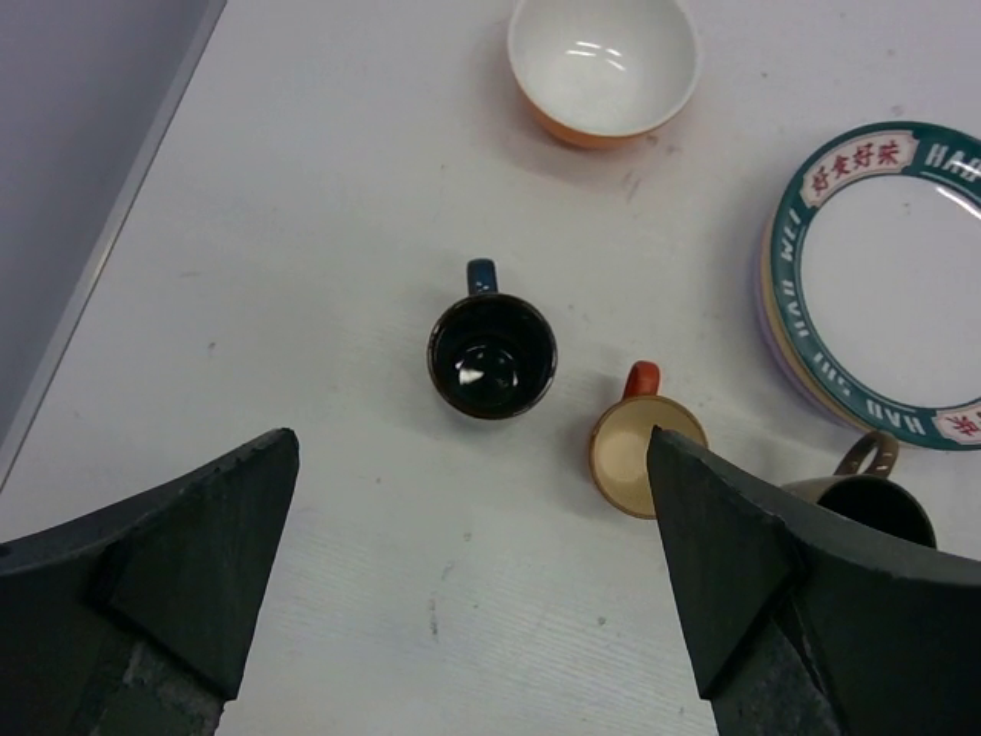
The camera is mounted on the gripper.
In image terms, is the needed movement of the brown mug near (863, 497) to the left or to the right to align it with the gripper?
left
In the frame, is the brown mug near (863, 497) to the right or to the left of the dark mug near (492, 353)?
right
Moving the brown mug near (863, 497) toward the dark mug near (492, 353): up or down, as seen in the picture?
up
In the picture, would the brown mug near (863, 497) be moved right or left to get to the orange mug near (621, 433)?
left
